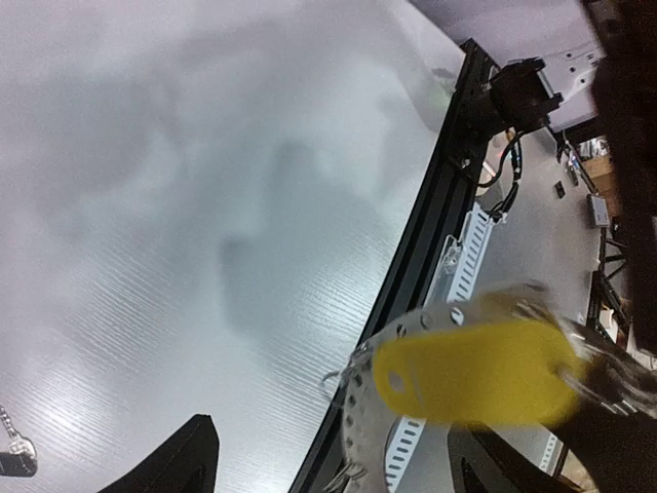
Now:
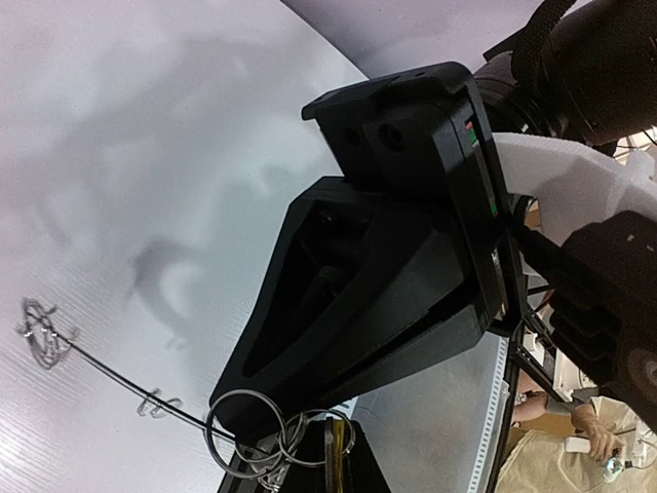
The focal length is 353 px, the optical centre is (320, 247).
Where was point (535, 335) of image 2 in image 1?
[611, 311]
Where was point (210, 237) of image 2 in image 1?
[289, 208]
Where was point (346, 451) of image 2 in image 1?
on the gripper
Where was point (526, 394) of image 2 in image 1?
hidden
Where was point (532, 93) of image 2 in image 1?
moved
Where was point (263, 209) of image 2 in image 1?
[345, 175]
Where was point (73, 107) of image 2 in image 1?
[123, 73]
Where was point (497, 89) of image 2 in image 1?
moved
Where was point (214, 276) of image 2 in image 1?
[293, 252]
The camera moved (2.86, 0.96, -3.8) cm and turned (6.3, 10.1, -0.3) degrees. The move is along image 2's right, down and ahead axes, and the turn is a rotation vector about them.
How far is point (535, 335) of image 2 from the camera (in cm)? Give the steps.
Same point in image 1: (611, 311)
Lens distortion: too large to triangulate
Depth ≈ 74.0 cm
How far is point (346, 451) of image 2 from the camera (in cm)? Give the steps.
Same point in image 1: it moves with the camera, so can't triangulate
Depth ≈ 7.3 cm
